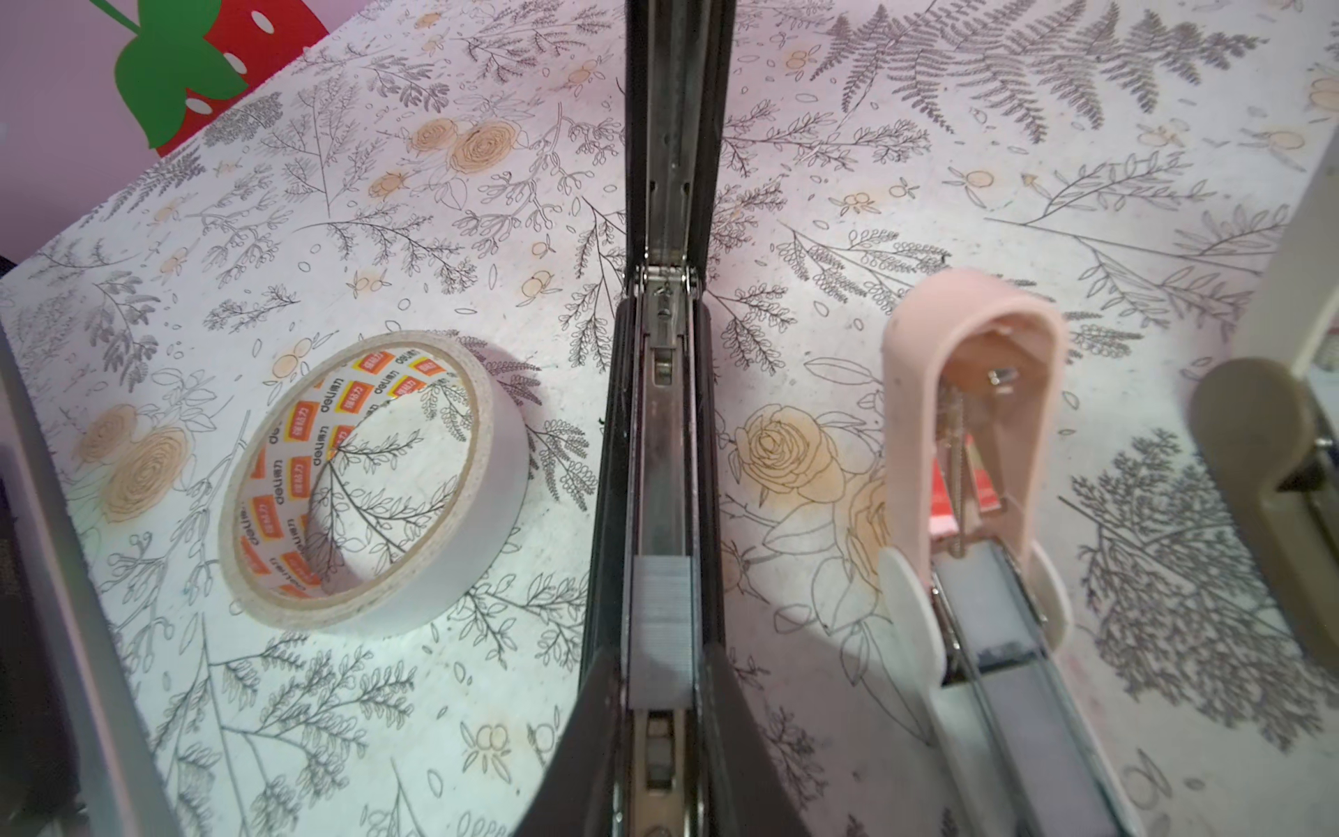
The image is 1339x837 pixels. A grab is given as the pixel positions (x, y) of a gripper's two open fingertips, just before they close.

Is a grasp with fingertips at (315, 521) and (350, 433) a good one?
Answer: No

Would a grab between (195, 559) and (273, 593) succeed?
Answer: No

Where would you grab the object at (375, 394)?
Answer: [[439, 415], [487, 339]]

